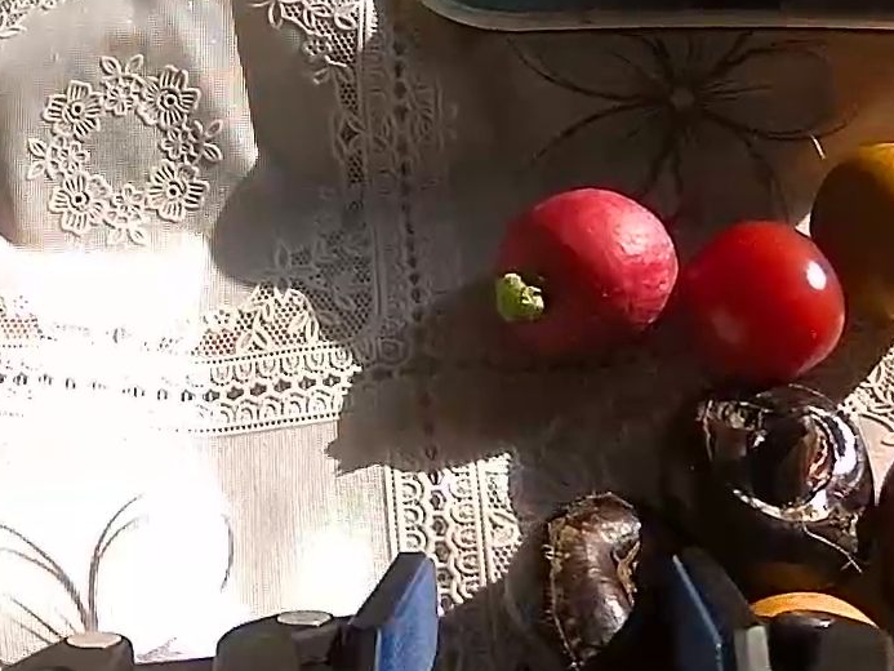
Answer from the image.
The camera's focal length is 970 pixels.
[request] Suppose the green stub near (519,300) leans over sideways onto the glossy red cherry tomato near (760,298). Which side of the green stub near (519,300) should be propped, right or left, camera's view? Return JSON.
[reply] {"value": "right"}
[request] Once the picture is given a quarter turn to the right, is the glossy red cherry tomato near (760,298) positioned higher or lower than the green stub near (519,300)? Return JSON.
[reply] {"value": "lower"}
